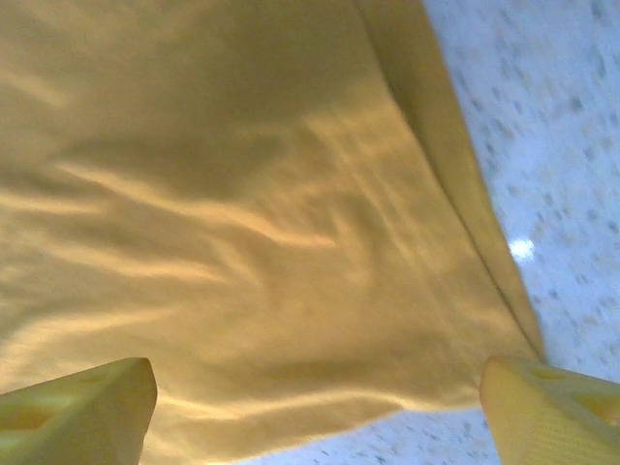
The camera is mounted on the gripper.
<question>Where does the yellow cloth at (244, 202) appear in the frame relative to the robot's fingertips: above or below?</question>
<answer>above</answer>
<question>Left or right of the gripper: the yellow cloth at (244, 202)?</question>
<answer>left</answer>
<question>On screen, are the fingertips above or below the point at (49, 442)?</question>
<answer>above</answer>
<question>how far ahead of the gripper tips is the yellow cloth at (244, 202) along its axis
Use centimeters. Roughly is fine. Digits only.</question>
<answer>6</answer>
